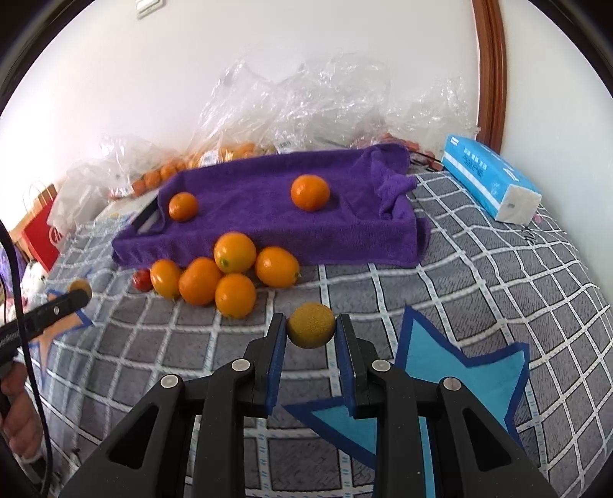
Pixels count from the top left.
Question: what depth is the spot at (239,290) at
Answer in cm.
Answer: 16cm

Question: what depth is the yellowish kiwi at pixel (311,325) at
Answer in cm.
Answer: 11cm

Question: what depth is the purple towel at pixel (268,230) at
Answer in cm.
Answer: 19cm

